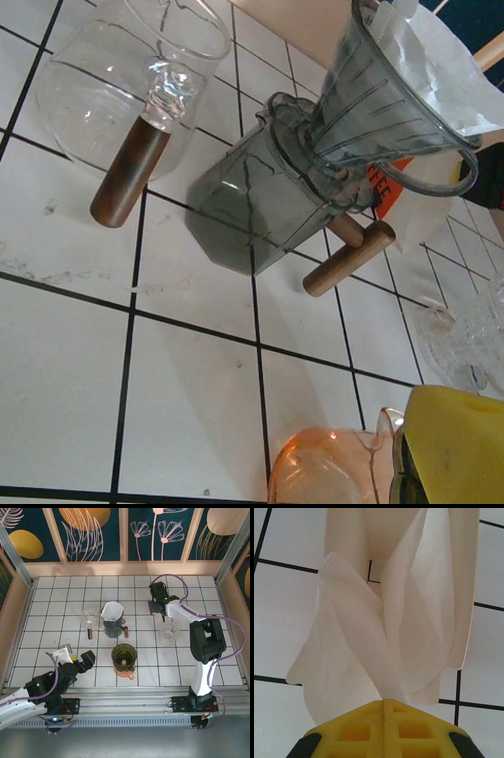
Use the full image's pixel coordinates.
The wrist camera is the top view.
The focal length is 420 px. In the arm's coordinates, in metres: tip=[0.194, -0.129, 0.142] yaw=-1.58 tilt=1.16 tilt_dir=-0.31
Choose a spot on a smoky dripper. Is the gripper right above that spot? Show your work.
Smoky dripper: at (366, 113)
Spot straight below the gripper: (30, 471)
Offset right in the picture ≈ 0.095 m
Offset up in the picture ≈ 0.156 m
Picture right, in the arm's axes = (cos(yaw), sin(yaw)) = (cos(-1.58), sin(-1.58)) = (-0.009, -1.000)
Picture up, in the arm's axes = (-sin(yaw), cos(yaw)) = (1.000, -0.009)
Move = offset right × picture right + offset up × picture up = 0.095 × (-0.009, -1.000) + 0.156 × (1.000, -0.009) = (0.155, -0.096) m
New position = tip + move = (0.194, -0.129) + (0.155, -0.096) = (0.349, -0.225) m
Length of the move = √(0.155² + (-0.096)²) = 0.182 m
Lined up (within 0.02 m)? 0.182 ≥ 0.02, so no
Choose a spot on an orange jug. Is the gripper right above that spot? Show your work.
Orange jug: at (332, 468)
Spot straight below the gripper: (30, 471)
Offset right in the picture ≈ 0.197 m
Offset up in the picture ≈ 0.014 m
Picture right, in the arm's axes = (cos(yaw), sin(yaw)) = (cos(-1.58), sin(-1.58)) = (-0.009, -1.000)
Picture up, in the arm's axes = (-sin(yaw), cos(yaw)) = (1.000, -0.009)
Move = offset right × picture right + offset up × picture up = 0.197 × (-0.009, -1.000) + 0.014 × (1.000, -0.009) = (0.012, -0.197) m
New position = tip + move = (0.194, -0.129) + (0.012, -0.197) = (0.206, -0.326) m
Length of the move = √(0.012² + (-0.197)²) = 0.197 m
Lined up (within 0.02 m)? 0.197 ≥ 0.02, so no
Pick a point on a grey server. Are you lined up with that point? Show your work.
Grey server: at (259, 207)
Spot straight below the gripper: (30, 471)
Offset right in the picture ≈ 0.097 m
Offset up in the picture ≈ 0.155 m
Picture right, in the arm's axes = (cos(yaw), sin(yaw)) = (cos(-1.58), sin(-1.58)) = (-0.009, -1.000)
Picture up, in the arm's axes = (-sin(yaw), cos(yaw)) = (1.000, -0.009)
Move = offset right × picture right + offset up × picture up = 0.097 × (-0.009, -1.000) + 0.155 × (1.000, -0.009) = (0.154, -0.098) m
New position = tip + move = (0.194, -0.129) + (0.154, -0.098) = (0.348, -0.227) m
Length of the move = √(0.154² + (-0.098)²) = 0.183 m
Lined up (within 0.02 m)? 0.183 ≥ 0.02, so no
